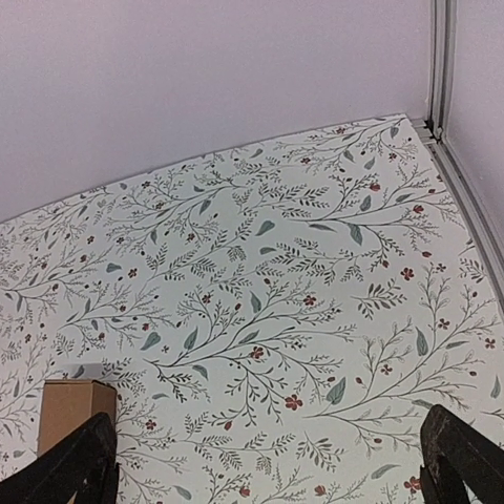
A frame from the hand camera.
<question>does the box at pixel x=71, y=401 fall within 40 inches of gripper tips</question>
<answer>Yes.</answer>
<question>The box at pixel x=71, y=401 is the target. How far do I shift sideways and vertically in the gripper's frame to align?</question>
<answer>9.5 inches left; 9.6 inches down.</answer>
